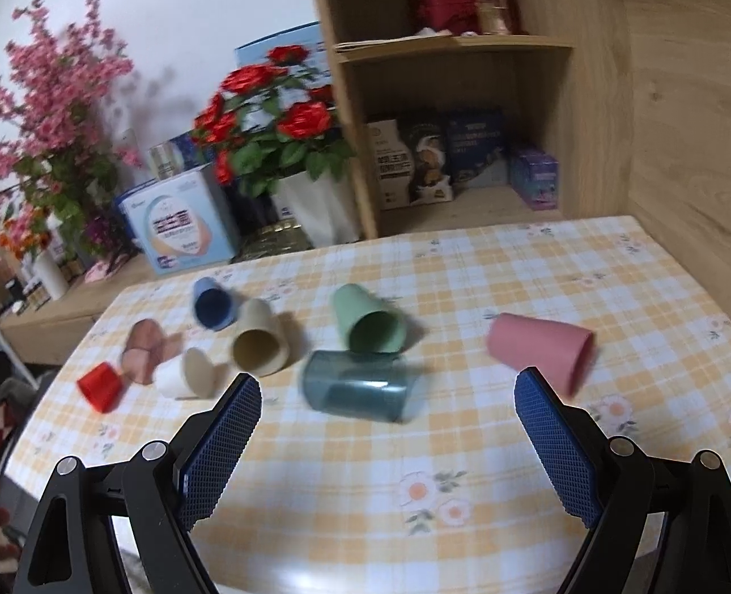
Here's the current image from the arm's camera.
the point at column 348, row 419 z-depth: 348 millimetres
depth separation the point at column 524, row 519 to the point at column 152, row 164: 554 millimetres
the point at column 304, row 52 observed depth: 506 millimetres
3D distance between the point at column 442, row 47 and the point at column 304, row 52: 243 millimetres
